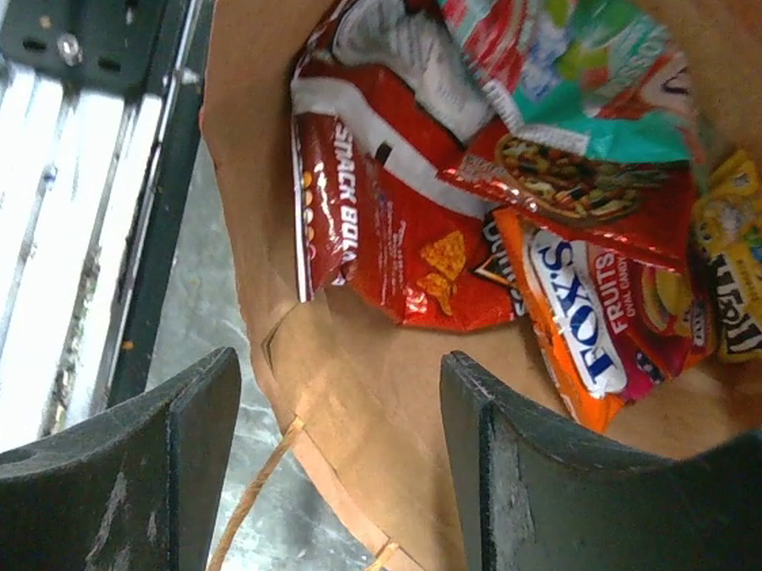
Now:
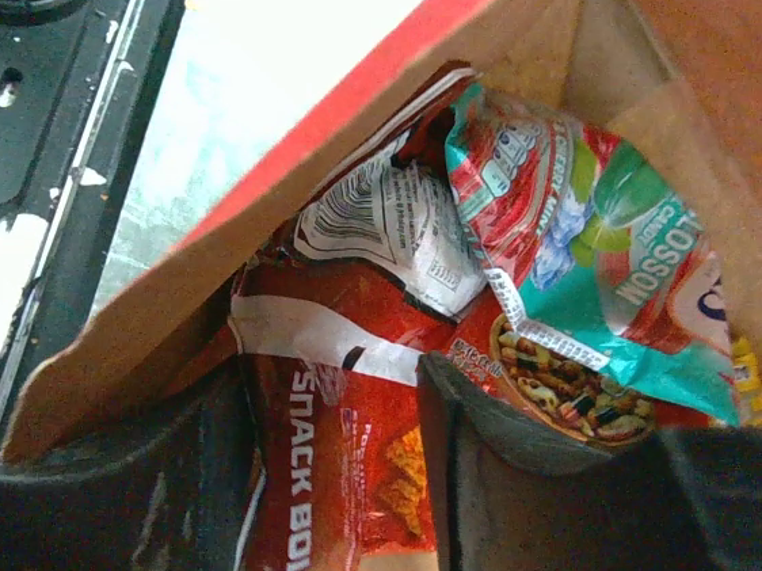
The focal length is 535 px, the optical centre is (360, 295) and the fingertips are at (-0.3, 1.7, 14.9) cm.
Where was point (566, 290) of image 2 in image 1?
[554, 100]
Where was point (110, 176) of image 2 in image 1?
[201, 75]
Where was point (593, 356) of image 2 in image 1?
[576, 138]
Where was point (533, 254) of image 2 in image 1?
[519, 66]
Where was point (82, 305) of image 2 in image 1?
[190, 164]
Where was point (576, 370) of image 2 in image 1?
[573, 173]
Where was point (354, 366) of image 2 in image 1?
[385, 162]
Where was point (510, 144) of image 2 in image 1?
out of view
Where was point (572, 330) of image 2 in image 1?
[558, 122]
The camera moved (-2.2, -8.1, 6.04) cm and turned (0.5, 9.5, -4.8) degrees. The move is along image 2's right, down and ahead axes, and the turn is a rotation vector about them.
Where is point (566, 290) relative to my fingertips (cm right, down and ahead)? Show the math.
Same point in image 1: (554, 100)
Lens distortion: small
Without the rotation = (554, 100) rotated by (-0.5, -9.5, 4.8) degrees = (473, 127)
Parallax in y = 127 − 290 = -163 px
Pixels from centre = 127 − 295 = -168 px
Depth = (focal length × move down − pixels from centre × move ahead) ÷ parallax = (535 × (-8.1) − (-168) × 6.04) ÷ (-163) = (-4333.5 − (-1014.72)) ÷ (-163) = -3318.78 ÷ (-163) = 20.4 cm
Right of the camera = (x − centre x) × depth ÷ focal length = (566 − 360) × 20.4 ÷ 535 = 7.9 cm
Down from the camera = (y − centre y) × depth ÷ focal length = (290 − 295) × 20.4 ÷ 535 = -0.2 cm
Offset = (right, down, depth) − fingertips = (7.9, -0.2, 20.4) − (-0.3, 1.7, 14.9) = (8.2, -1.9, 5.5) cm
Is that point where the fingertips would close? no
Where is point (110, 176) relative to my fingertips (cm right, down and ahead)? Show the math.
Same point in image 1: (201, 75)
Lens distortion: small
Without the rotation = (201, 75) rotated by (-0.5, -9.5, 4.8) degrees = (120, 50)
Parallax in y = 50 − 176 = -126 px
Pixels from centre = 50 − 295 = -245 px
Depth = (focal length × move down − pixels from centre × move ahead) ÷ parallax = (535 × (-8.1) − (-245) × 6.04) ÷ (-126) = (-4333.5 − (-1479.8)) ÷ (-126) = -2853.7 ÷ (-126) = 22.6 cm
Right of the camera = (x − centre x) × depth ÷ focal length = (110 − 360) × 22.6 ÷ 535 = -10.6 cm
Down from the camera = (y − centre y) × depth ÷ focal length = (176 − 295) × 22.6 ÷ 535 = -5.0 cm
Offset = (right, down, depth) − fingertips = (-10.6, -5.0, 22.6) − (-0.3, 1.7, 14.9) = (-10.3, -6.7, 7.7) cm
Is that point where the fingertips would close? no
